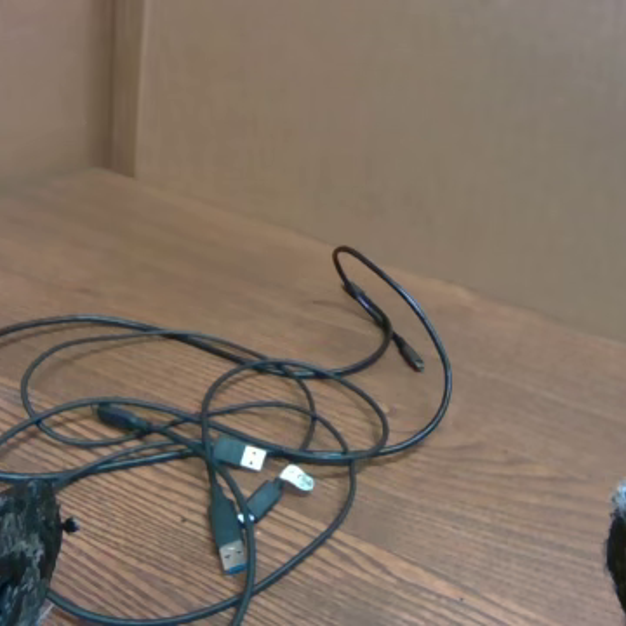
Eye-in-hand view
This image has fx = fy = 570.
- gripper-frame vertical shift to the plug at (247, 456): down by 14.8 centimetres
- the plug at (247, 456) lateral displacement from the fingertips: left by 5.5 centimetres
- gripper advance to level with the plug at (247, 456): 19.0 centimetres
